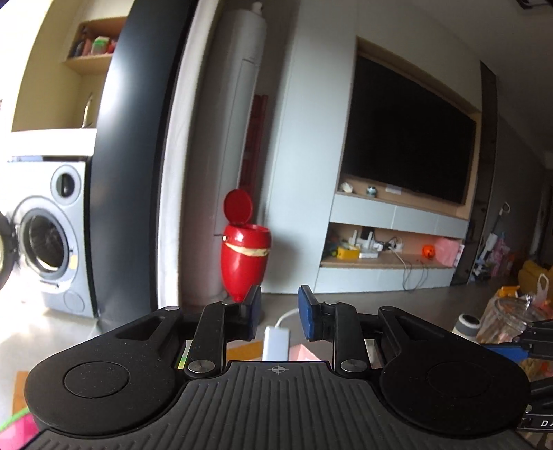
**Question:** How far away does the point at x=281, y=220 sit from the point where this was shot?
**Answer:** It's 1.70 m away.

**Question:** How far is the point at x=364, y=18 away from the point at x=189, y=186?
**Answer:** Just about 1.82 m.

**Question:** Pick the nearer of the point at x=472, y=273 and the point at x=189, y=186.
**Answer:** Closer: the point at x=189, y=186

